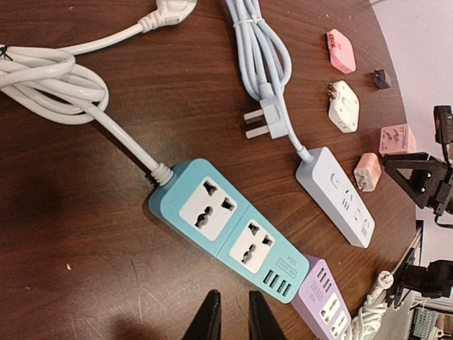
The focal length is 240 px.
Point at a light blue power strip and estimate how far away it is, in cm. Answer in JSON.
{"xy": [199, 202], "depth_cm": 15.7}
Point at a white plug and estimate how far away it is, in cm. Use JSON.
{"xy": [345, 105], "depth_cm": 29.2}
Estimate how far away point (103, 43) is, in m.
0.142
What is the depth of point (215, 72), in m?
0.202
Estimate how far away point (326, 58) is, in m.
0.304
